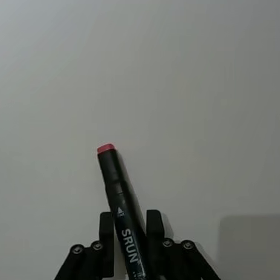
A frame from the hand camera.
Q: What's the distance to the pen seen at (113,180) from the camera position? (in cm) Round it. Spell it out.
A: seventeen centimetres
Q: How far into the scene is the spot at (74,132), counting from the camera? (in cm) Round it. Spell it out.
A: twenty-two centimetres
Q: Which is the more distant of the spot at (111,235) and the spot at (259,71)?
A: the spot at (259,71)
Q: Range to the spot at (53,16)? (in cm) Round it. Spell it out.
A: twenty-eight centimetres
